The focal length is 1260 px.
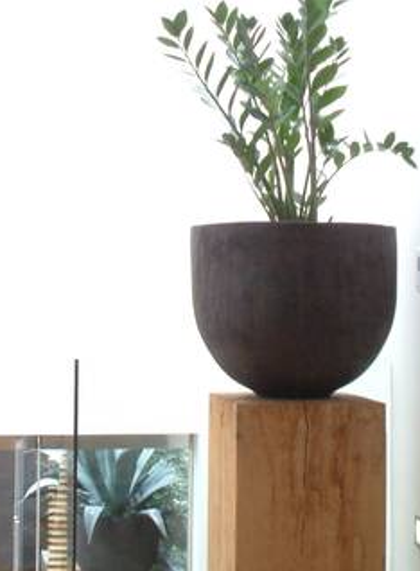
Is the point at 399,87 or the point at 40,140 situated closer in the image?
the point at 399,87

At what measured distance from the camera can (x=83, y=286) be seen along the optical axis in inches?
205

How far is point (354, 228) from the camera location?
284 centimetres

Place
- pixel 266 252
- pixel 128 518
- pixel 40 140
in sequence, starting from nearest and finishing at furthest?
pixel 266 252 < pixel 128 518 < pixel 40 140

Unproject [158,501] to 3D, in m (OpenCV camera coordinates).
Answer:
(-0.17, 0.73, 4.33)

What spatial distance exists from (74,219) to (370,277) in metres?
2.54

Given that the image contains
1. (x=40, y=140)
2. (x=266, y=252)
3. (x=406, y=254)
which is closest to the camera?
(x=266, y=252)

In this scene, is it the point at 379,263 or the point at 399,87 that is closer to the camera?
the point at 379,263

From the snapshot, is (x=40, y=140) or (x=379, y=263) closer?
(x=379, y=263)

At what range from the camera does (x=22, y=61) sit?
520 cm

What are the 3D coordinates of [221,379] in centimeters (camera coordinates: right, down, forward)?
(5, 38, 517)

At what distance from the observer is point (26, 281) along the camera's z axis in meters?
5.19

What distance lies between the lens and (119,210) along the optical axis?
5230 mm

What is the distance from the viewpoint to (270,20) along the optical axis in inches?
204

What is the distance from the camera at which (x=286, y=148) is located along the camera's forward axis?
2.95 meters

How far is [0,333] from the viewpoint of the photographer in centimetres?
515

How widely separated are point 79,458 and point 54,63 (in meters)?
1.88

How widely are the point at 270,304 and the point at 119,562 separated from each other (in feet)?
5.57

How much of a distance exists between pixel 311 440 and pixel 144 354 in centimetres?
241

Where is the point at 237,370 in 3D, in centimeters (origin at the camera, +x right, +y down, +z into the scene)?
(6, 19, 292)

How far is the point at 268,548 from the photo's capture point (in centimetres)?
282

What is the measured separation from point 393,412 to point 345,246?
30.4 inches

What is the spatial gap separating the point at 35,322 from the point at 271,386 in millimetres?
2451
